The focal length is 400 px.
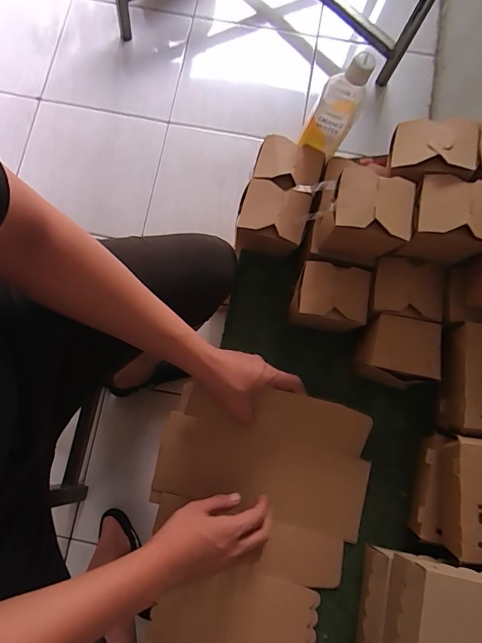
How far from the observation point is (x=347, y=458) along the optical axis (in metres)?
0.616

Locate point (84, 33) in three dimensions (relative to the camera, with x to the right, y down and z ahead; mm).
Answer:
(-587, -1021, 1498)

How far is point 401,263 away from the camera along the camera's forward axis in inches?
24.12

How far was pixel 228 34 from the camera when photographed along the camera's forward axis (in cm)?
150.5

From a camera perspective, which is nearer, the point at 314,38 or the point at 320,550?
the point at 320,550

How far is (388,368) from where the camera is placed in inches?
23.08

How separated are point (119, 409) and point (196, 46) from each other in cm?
132.6

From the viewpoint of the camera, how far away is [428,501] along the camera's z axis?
1.874 ft

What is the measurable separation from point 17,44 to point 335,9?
40.39 inches

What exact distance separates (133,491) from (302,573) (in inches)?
20.65

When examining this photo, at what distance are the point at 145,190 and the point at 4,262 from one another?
35.18 inches

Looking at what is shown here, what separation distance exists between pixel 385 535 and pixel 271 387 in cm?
27.9

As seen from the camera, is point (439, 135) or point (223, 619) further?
point (439, 135)

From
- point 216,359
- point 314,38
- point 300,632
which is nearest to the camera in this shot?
point 216,359

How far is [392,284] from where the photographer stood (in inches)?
24.00

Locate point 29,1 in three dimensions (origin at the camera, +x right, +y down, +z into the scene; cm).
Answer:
(-73.0, -106.1, 138.1)

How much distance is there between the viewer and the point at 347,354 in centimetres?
66.7

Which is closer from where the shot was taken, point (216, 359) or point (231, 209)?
point (216, 359)

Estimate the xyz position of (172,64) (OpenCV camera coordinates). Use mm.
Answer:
(-272, -911, 1540)

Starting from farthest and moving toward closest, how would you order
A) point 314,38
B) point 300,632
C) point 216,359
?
point 314,38, point 300,632, point 216,359

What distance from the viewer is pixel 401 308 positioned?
0.612 metres

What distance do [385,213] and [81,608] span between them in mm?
560

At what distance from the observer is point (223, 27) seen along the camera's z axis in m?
1.491
